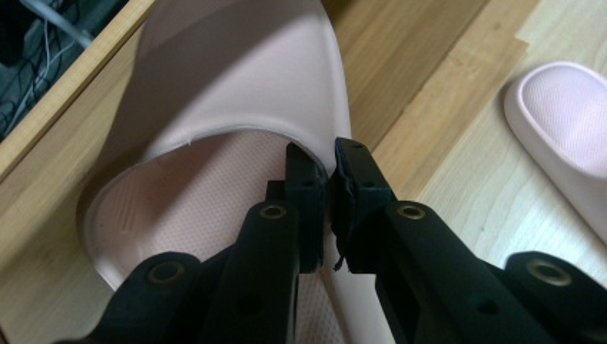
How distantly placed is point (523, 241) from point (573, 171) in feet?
0.246

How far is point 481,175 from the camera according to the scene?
31.3 centimetres

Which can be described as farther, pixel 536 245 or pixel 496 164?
pixel 496 164

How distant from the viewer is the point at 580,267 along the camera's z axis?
27.4cm

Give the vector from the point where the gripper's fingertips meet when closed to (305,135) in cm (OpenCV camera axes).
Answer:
(-0.9, -1.3, -1.5)

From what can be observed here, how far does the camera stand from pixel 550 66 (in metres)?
0.303

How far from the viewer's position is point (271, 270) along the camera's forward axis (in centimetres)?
6.1

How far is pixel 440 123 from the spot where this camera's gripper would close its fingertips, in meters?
0.069

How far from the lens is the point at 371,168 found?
93 mm

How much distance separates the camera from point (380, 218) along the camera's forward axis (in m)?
0.082

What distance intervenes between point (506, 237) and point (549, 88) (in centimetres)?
14.7

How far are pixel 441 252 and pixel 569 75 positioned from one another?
339 mm

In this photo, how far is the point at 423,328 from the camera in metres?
0.058

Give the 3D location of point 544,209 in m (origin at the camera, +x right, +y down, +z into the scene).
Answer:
(0.229, 0.036, 0.293)

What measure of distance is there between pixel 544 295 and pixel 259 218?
2.34 inches

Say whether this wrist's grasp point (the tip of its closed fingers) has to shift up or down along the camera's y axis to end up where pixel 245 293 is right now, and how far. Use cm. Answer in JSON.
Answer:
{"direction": "down", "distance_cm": 1.9}

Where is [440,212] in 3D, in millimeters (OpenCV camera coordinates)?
(137, 41, 312)

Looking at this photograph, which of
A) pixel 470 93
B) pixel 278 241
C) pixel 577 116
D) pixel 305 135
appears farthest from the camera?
pixel 577 116

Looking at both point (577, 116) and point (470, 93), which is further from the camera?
point (577, 116)

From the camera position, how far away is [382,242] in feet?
0.263

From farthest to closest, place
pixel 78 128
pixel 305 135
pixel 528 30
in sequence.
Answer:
1. pixel 528 30
2. pixel 78 128
3. pixel 305 135

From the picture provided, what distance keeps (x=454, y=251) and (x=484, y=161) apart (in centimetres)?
29.7

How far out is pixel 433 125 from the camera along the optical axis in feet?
0.480

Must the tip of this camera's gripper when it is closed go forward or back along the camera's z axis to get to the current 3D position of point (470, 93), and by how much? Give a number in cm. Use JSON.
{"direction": "forward", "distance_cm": 3.6}

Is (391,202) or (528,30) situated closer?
(391,202)

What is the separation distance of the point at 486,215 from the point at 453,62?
0.677 ft

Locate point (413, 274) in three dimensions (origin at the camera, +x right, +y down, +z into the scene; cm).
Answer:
(2.2, 2.1, 6.2)
